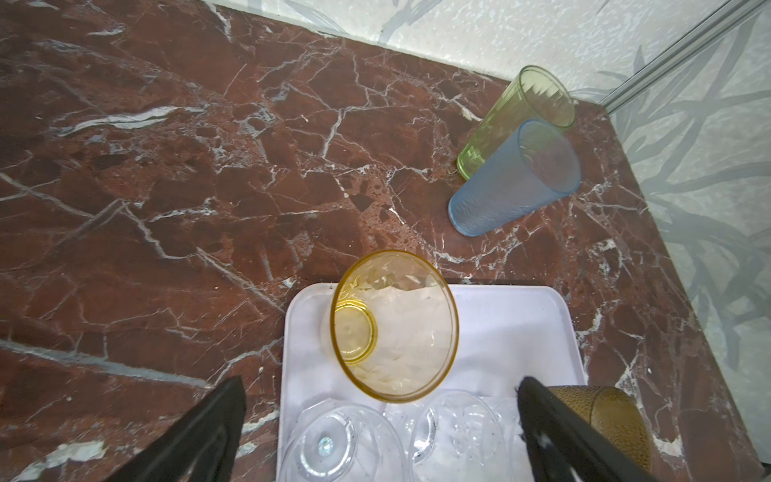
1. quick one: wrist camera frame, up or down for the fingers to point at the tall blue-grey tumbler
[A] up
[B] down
A
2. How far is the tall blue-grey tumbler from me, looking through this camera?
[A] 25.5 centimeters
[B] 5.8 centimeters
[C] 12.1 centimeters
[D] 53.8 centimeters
A
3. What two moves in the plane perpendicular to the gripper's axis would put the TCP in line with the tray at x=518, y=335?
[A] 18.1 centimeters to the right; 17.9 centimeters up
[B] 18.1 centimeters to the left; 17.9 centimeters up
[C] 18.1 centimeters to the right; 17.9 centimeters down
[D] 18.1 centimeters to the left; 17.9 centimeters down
C
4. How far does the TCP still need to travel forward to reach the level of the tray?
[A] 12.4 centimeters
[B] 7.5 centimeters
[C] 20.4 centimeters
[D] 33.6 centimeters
C
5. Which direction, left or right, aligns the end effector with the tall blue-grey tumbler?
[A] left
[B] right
B
